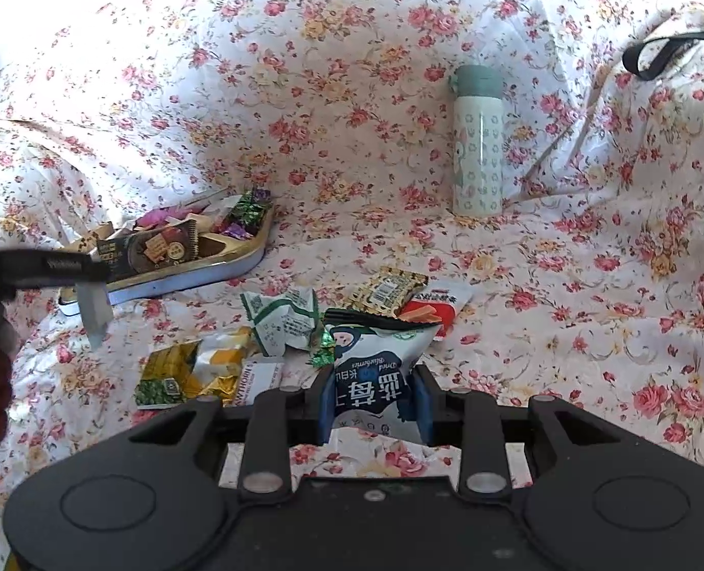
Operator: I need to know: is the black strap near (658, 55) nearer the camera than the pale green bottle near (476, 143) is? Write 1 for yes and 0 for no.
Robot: 1
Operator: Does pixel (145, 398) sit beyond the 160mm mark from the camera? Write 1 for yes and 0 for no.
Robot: 1
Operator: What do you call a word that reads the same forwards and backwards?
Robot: A palindrome
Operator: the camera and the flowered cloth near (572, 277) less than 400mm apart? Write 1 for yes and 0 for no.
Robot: 1
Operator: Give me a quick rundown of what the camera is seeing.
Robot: A black gripper is holding a snack packet over a white cloth printed with flowers. More snack packets lie nearby, and a tray on the left holds several others. A pale green bottle stands at the back, and part of another dark device shows at the left edge.
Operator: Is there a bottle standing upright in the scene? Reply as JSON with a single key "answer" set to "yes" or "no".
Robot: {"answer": "yes"}
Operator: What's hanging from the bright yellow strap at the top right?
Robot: The strap is black, not yellow; nothing visibly hangs from it.
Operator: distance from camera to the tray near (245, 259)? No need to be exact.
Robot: 382mm
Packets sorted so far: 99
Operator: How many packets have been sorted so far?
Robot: 99 packets
